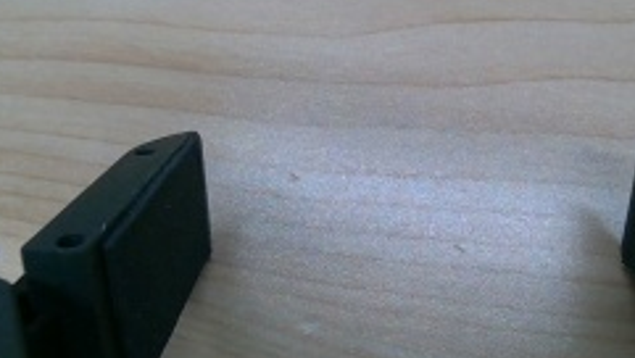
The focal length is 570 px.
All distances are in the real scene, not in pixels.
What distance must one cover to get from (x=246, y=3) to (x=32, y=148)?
53 mm

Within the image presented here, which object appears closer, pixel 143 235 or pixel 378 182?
pixel 143 235

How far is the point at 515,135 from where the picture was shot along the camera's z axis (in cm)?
10.9

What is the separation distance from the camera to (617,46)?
11.6 centimetres

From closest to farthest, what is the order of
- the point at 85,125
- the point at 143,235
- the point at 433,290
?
1. the point at 143,235
2. the point at 433,290
3. the point at 85,125

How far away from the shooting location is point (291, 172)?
0.109 m

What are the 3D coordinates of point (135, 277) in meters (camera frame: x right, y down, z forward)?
(-0.020, 0.011, 0.066)

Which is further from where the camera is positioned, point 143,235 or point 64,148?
point 64,148

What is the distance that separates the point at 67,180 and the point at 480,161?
0.256 ft

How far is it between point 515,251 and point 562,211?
0.48 inches

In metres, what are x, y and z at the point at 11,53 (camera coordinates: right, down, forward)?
(-0.065, -0.027, 0.127)

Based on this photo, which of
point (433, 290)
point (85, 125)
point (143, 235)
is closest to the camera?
point (143, 235)

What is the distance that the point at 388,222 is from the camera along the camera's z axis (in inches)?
4.06

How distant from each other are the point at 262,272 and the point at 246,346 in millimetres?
12

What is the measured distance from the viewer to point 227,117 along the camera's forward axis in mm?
116

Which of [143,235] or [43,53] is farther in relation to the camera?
[43,53]

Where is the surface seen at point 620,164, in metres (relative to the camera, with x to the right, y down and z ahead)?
(0.058, -0.003, 0.104)

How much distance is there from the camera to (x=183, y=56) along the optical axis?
123mm

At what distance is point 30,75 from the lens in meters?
0.124

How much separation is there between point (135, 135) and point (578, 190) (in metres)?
0.085

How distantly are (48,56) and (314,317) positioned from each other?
0.080 m

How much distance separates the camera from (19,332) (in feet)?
0.176

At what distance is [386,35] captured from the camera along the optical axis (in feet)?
0.398
